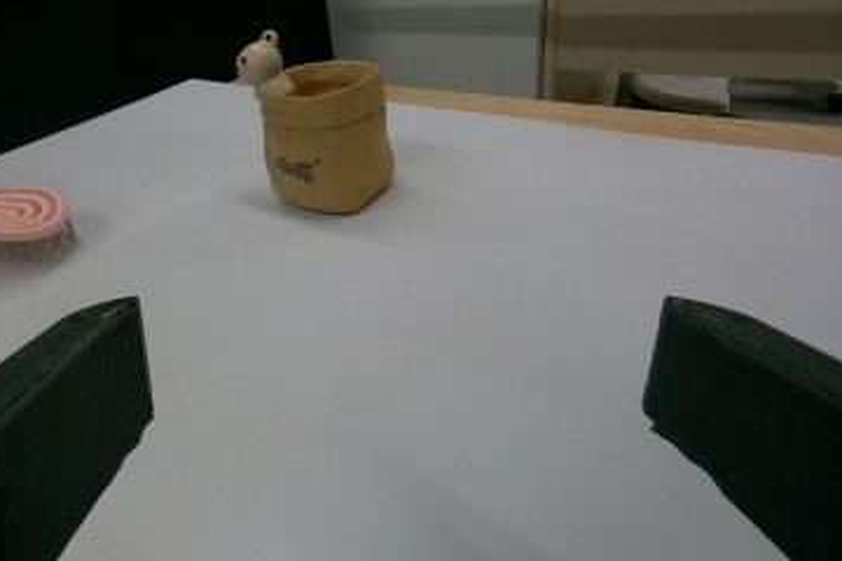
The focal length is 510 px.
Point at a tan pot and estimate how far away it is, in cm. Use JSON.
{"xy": [328, 150], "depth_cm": 29.7}
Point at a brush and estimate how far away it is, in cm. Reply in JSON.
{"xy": [8, 227], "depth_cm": 32.8}
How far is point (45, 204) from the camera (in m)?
0.35
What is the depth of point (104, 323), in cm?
7.9
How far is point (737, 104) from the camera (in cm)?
159.0
